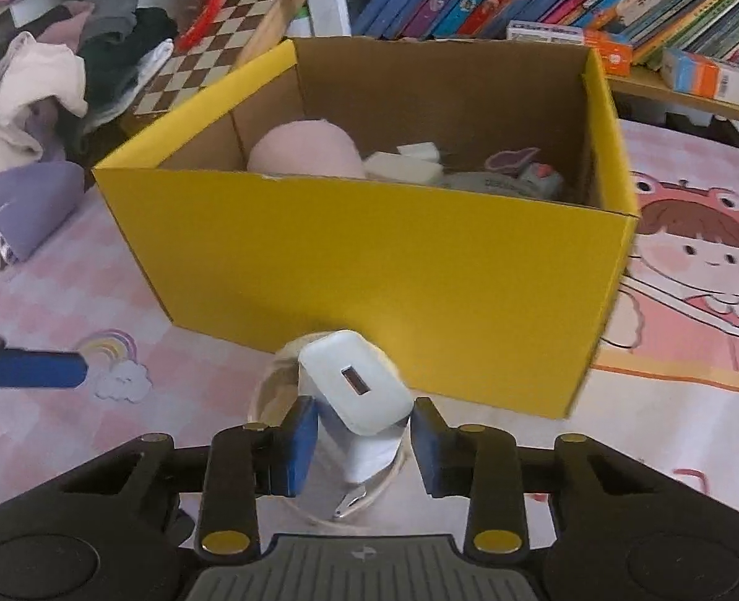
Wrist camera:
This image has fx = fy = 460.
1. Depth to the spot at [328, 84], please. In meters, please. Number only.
0.346
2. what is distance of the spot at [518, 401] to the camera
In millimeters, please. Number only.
206
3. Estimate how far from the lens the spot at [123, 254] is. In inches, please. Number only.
13.7
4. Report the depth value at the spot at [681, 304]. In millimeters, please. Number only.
244
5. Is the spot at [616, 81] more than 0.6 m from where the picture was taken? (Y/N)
N.
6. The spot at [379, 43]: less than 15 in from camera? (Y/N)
Y.
